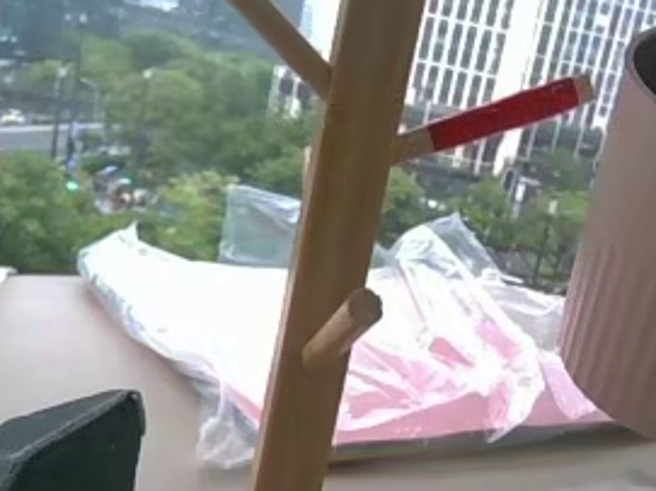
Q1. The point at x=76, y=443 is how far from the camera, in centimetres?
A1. 8.3 cm

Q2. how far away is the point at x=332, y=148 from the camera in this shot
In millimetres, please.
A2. 273 mm

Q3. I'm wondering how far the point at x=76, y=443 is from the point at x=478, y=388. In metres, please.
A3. 0.544 m

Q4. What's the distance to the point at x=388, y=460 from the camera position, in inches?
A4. 20.2 in

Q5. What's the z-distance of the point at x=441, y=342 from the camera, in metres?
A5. 0.665 m

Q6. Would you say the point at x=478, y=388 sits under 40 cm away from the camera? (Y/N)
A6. N

